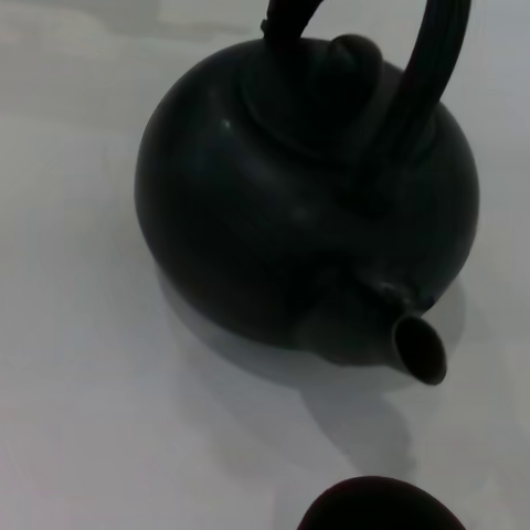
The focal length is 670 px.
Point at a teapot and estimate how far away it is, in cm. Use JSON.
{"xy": [293, 210], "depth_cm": 20.0}
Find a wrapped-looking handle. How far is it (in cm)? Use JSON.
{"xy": [431, 51], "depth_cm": 17.2}
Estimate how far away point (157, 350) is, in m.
0.250
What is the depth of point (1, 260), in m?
0.265
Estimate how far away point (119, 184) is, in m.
0.303
